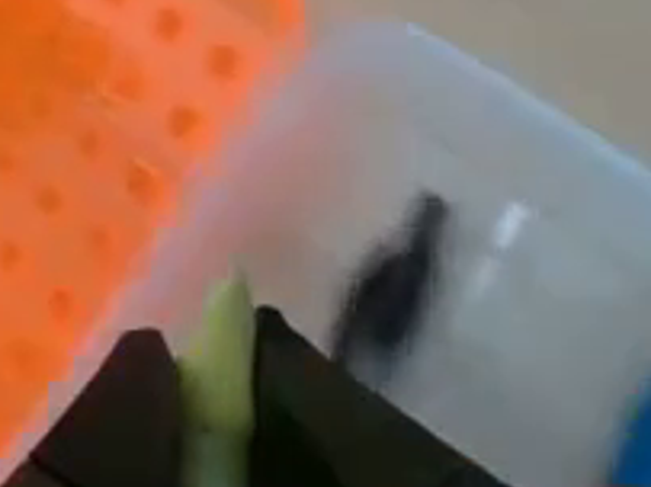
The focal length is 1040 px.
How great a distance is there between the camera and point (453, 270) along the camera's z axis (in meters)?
0.21

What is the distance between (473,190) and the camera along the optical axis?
8.46 inches

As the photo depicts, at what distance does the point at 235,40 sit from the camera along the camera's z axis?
23.2 centimetres

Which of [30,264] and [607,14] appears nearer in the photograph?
[607,14]

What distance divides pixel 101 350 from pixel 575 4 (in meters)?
0.12

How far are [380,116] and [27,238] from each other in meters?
0.09

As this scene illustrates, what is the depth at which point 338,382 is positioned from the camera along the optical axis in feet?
0.31

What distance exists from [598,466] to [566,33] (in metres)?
0.08

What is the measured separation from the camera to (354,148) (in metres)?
0.22

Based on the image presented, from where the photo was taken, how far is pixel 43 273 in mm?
237

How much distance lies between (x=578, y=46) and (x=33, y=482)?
0.17 meters

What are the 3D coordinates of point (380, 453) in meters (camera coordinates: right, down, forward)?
(0.003, 0.015, 0.079)

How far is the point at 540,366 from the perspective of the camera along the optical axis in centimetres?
20.8

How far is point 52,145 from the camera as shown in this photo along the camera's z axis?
0.784 ft

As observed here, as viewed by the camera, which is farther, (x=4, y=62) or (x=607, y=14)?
(x=4, y=62)

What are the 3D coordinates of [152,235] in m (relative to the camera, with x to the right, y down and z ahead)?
(-0.039, -0.002, 0.231)

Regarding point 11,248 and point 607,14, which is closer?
point 607,14

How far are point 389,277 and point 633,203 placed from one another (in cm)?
4.6

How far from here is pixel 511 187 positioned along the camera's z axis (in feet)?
0.70

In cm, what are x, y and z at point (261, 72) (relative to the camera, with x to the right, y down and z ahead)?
(-1.5, -3.8, 22.9)

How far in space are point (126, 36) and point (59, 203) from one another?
0.138ft
